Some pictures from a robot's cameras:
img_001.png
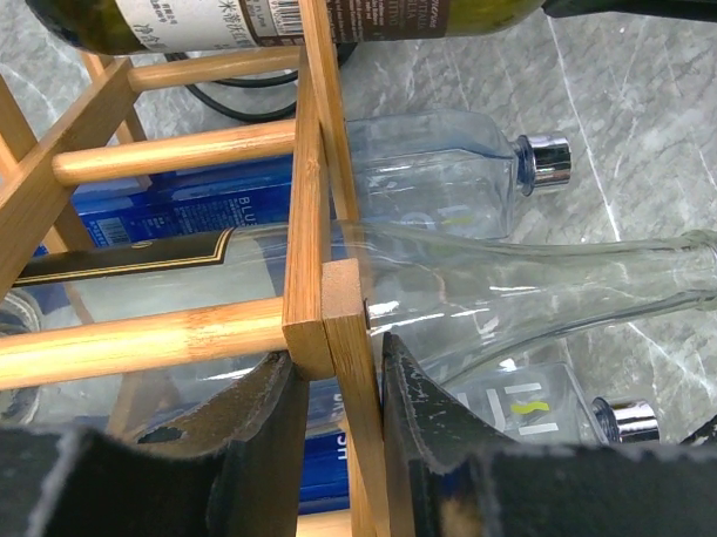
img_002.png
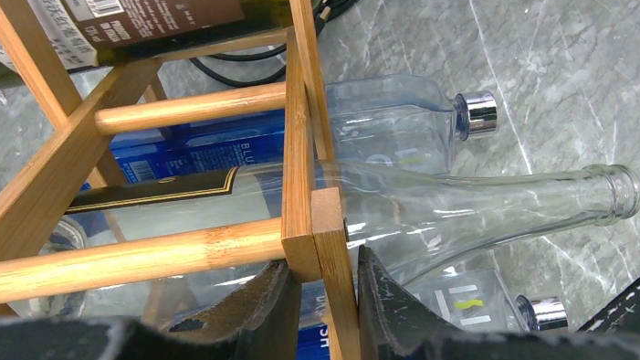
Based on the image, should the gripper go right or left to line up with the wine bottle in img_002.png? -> right
